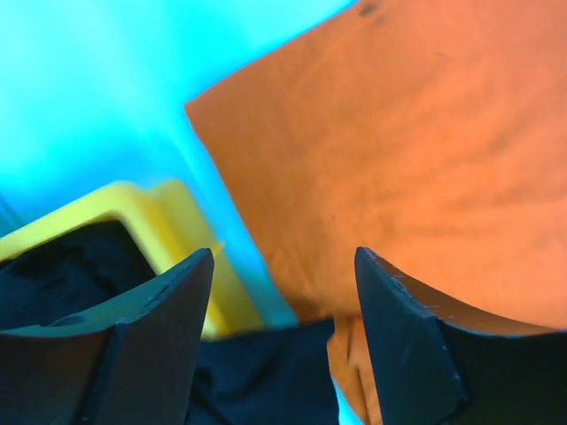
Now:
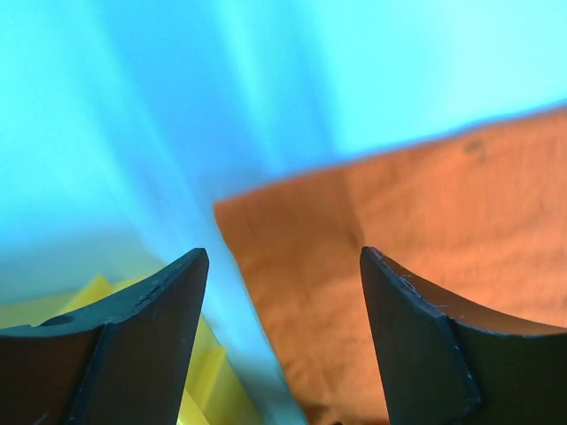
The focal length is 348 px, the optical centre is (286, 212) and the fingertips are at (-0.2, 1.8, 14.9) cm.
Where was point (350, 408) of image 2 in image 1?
[330, 298]
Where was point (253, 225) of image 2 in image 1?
[217, 119]
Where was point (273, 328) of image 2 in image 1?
[251, 219]
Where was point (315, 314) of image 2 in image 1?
[283, 200]
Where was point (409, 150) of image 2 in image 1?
[319, 24]
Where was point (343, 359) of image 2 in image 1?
[315, 244]
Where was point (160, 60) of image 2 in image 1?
out of view
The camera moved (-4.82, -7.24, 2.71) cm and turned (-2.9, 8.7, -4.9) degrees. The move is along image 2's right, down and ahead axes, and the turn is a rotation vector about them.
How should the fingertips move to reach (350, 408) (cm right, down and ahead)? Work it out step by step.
Match in image 1: (330, 298)
Lens distortion: small
Without the rotation = (330, 298) rotated by (2.9, -8.7, 4.9) degrees = (270, 280)
Parallax in y = 280 − 408 = -128 px
Pixels from centre = 280 − 212 = 68 px
Depth = (focal length × move down − pixels from centre × move ahead) ÷ parallax = (348 × (-7.24) − 68 × 2.71) ÷ (-128) = (-2519.52 − 184.28) ÷ (-128) = -2703.8 ÷ (-128) = 21.1 cm
Right of the camera ≈ 4.0 cm
Down from the camera ≈ 12.1 cm
From the fingertips = (right, down, depth) − fingertips = (4.0, 12.1, 21.1) − (-0.2, 1.8, 14.9) = (4.2, 10.3, 6.2) cm
Between the fingers? no
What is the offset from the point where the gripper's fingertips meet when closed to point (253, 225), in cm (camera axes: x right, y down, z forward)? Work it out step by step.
Match in image 1: (217, 119)
Lens distortion: small
Without the rotation = (217, 119) rotated by (2.9, -8.7, 4.9) degrees = (168, 87)
Parallax in y = 87 − 225 = -138 px
Pixels from centre = 87 − 212 = -125 px
Depth = (focal length × move down − pixels from centre × move ahead) ÷ parallax = (348 × (-7.24) − (-125) × 2.71) ÷ (-138) = (-2519.52 − (-338.75)) ÷ (-138) = -2180.77 ÷ (-138) = 15.8 cm
Right of the camera = (x − centre x) × depth ÷ focal length = (253 − 286) × 15.8 ÷ 348 = -1.5 cm
Down from the camera = (y − centre y) × depth ÷ focal length = (225 − 212) × 15.8 ÷ 348 = 0.6 cm
From the fingertips = (right, down, depth) − fingertips = (-1.5, 0.6, 15.8) − (-0.2, 1.8, 14.9) = (-1.3, -1.2, 0.9) cm
Between the fingers? maybe
